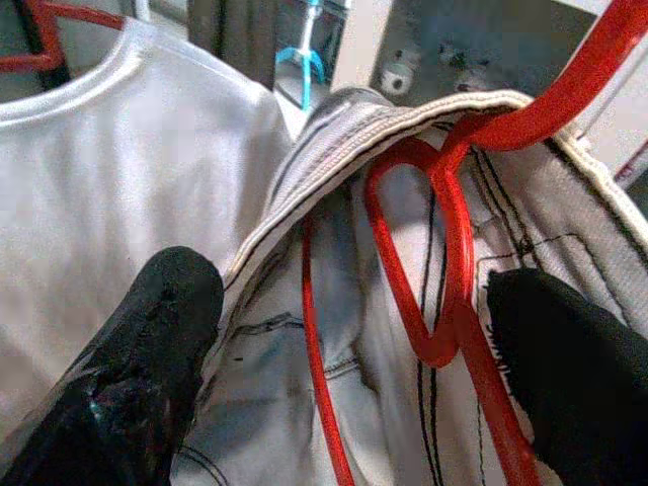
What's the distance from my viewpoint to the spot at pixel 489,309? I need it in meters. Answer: Around 0.101 metres.
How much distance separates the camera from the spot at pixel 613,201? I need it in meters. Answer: Around 0.083 metres.
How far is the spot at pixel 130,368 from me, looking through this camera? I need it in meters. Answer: Around 0.063 metres.
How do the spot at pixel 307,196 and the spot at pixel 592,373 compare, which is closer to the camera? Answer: The spot at pixel 592,373.
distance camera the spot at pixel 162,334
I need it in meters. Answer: Around 0.072 metres.
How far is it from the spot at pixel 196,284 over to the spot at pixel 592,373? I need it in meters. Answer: Around 0.076 metres.
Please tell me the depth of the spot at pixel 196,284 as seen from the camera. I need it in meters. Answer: Around 0.087 metres.
